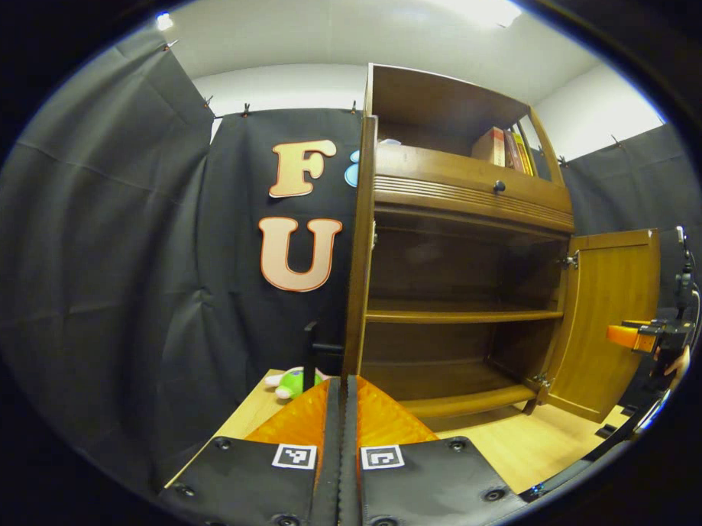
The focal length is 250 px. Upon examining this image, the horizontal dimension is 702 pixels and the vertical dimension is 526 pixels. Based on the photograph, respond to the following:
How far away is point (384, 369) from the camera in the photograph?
762mm

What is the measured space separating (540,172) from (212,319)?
1.669 meters

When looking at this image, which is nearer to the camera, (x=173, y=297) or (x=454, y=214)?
(x=454, y=214)

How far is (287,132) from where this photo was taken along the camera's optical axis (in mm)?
959

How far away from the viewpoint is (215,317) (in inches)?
31.41

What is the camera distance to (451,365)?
775 millimetres

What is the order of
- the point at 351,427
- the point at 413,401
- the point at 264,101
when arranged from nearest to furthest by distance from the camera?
the point at 351,427
the point at 413,401
the point at 264,101

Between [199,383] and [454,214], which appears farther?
[199,383]

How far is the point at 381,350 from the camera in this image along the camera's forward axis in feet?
2.566

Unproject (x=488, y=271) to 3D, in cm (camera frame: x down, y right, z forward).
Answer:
(3.1, 48.8, 77.0)

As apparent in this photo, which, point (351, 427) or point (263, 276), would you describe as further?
point (263, 276)

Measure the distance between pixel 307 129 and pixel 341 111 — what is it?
8.89 inches

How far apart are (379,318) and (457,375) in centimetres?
49.1

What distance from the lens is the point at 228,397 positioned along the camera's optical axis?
0.764 m

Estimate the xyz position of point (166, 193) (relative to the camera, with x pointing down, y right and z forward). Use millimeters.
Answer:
(-260, -591, 595)

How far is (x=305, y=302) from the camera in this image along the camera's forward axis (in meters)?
0.917

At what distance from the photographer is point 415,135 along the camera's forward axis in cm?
83.7

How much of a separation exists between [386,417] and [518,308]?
2.120 ft

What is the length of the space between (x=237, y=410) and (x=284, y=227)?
724mm

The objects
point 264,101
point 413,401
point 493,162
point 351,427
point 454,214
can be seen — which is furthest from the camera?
point 264,101

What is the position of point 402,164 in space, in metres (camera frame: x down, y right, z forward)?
(-0.215, 0.099, 0.428)

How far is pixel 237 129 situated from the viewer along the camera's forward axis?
0.933 metres

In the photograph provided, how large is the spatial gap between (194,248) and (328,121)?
0.878 m
